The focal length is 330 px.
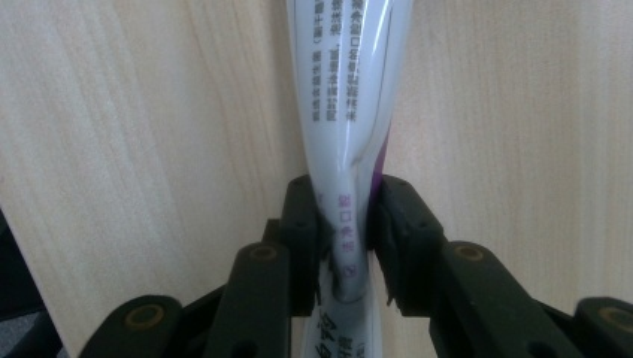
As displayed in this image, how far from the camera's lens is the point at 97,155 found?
10.2cm

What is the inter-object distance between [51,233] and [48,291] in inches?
0.90

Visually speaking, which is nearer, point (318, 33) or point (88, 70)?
point (318, 33)

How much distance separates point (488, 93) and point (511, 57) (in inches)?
0.52

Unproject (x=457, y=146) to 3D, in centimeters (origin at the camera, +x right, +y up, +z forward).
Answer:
(5.0, 1.1, 11.5)

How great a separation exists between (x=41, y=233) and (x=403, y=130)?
0.127 meters

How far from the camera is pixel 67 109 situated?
0.321ft

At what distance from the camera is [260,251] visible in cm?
6.9

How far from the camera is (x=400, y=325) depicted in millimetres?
134

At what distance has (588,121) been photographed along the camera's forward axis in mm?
117

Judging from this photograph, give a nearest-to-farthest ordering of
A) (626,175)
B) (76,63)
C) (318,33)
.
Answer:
(318,33)
(76,63)
(626,175)

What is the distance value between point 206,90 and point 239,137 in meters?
0.018

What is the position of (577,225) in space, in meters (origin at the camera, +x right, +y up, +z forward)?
(0.105, -0.019, 0.130)

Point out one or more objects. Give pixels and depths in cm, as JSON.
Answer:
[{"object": "white toothpaste tube", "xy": [351, 97], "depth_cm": 6.5}]

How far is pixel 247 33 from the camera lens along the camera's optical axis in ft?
0.319

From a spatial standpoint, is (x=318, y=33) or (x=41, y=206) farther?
(x=41, y=206)

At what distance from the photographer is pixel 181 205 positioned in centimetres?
11.0

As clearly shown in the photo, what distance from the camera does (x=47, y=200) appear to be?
0.105 m
